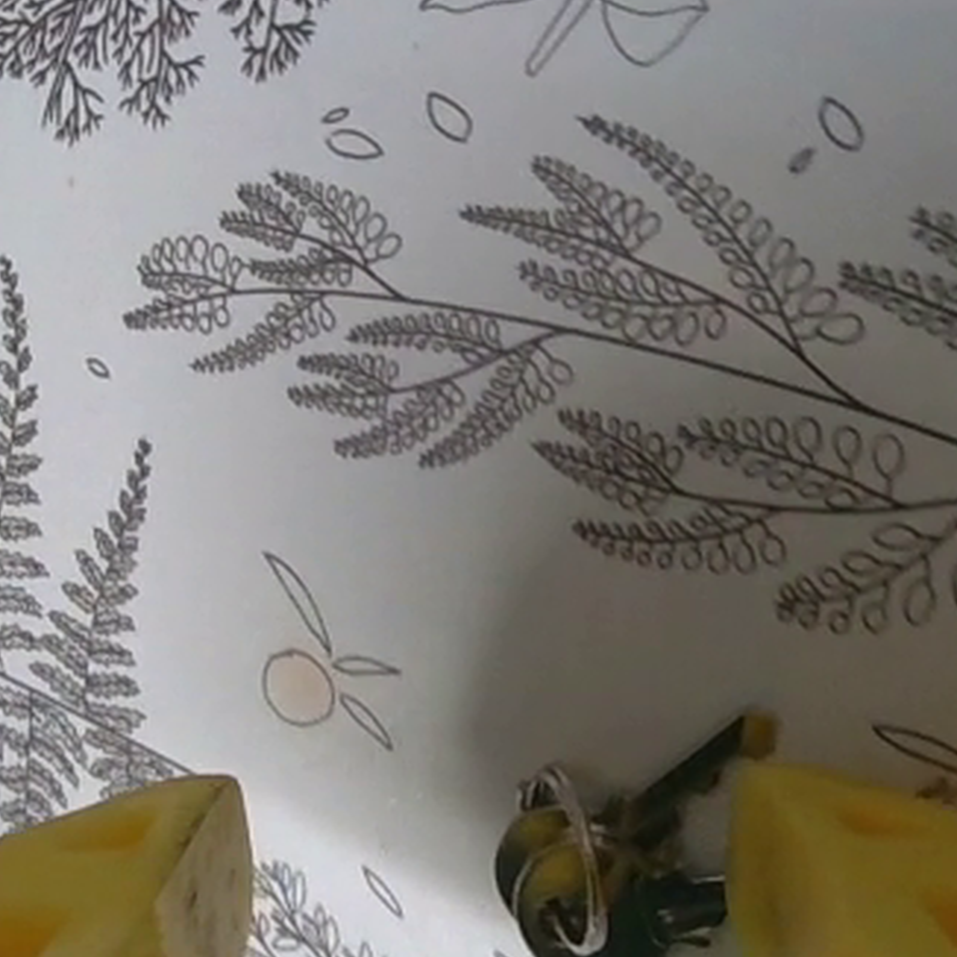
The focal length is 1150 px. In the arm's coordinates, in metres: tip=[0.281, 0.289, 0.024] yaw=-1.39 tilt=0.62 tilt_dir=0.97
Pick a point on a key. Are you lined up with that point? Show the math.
Key: at (603, 855)
Spot straight below the gripper: (548, 779)
Error right in the picture ≈ 0.005 m
Error up in the picture ≈ -0.006 m
Picture right, in the arm's axes = (cos(yaw), sin(yaw)) = (cos(-1.39), sin(-1.39)) = (0.180, -0.984)
Picture up, in the arm's axes = (-sin(yaw), cos(yaw)) = (0.984, 0.180)
Move = error right × picture right + error up × picture up = 0.005 × (0.180, -0.984) + (-0.006) × (0.984, 0.180) = (-0.005, -0.006) m
New position = tip + move = (0.281, 0.289) + (-0.005, -0.006) = (0.276, 0.283) m
Length of the move = √((-0.005)² + (-0.006)²) = 0.008 m
Lined up (within 0.02 m)? 0.008 < 0.02, so yes
